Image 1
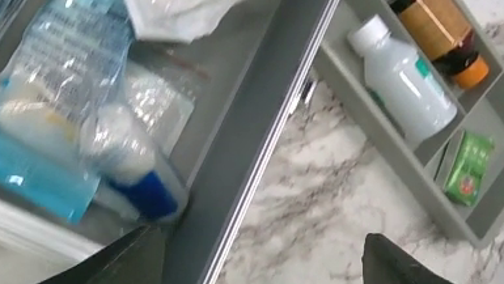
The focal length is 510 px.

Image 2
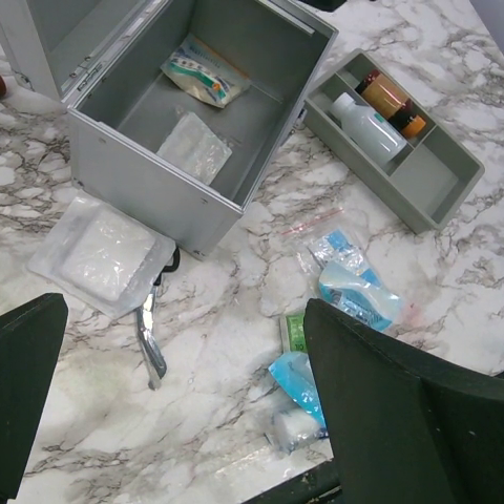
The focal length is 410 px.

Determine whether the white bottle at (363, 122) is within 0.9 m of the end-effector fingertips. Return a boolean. True
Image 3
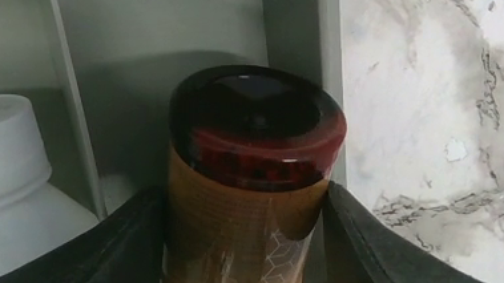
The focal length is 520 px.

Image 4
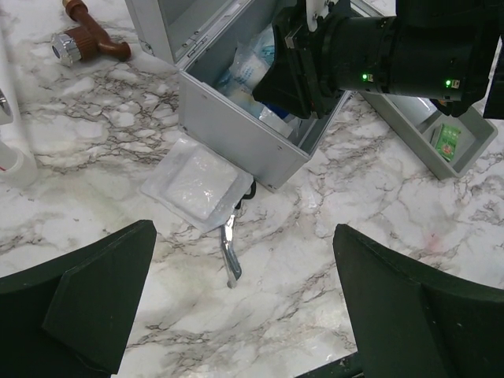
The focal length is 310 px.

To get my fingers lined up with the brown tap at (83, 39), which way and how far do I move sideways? 0.208 m to the left.
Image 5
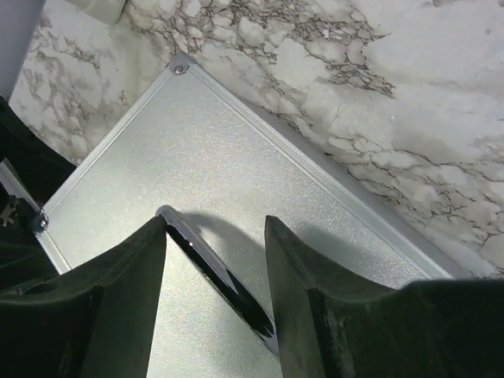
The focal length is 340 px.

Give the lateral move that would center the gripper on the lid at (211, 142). 0.005 m to the left.
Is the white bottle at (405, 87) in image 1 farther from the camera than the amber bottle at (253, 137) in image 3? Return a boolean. True
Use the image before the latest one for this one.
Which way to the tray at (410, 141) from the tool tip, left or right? Right.
